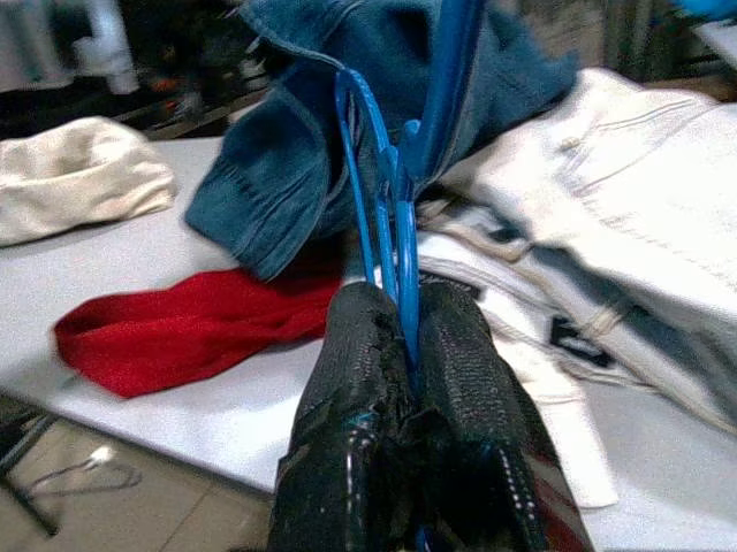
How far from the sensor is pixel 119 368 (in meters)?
0.30

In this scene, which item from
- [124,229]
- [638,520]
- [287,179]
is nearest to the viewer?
[638,520]

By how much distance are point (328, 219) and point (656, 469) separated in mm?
216

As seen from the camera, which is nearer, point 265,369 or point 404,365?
point 404,365

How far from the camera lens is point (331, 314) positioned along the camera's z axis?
0.262 feet

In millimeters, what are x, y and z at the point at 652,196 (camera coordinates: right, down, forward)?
(167, -46, 279)

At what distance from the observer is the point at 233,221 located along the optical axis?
0.32 metres

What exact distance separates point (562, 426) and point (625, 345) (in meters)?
0.07

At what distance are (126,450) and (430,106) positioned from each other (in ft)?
0.97

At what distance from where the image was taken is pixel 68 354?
0.31 meters

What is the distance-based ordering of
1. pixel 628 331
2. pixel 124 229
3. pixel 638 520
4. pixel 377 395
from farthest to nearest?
pixel 124 229, pixel 628 331, pixel 638 520, pixel 377 395

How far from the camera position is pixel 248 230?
0.31 metres

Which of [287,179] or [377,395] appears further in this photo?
[287,179]

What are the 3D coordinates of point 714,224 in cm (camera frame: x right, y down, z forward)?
(18.3, -2.6, 25.0)

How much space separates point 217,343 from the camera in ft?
1.00

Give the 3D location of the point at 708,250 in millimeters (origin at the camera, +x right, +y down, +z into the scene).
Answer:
(170, -12, 237)

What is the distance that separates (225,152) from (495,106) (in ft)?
0.64

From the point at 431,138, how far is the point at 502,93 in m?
0.31

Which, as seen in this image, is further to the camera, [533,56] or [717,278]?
[533,56]

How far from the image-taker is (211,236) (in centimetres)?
32.6

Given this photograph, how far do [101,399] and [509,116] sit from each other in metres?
0.34

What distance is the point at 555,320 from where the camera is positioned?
0.27 metres

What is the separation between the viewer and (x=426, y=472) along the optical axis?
2.39 inches
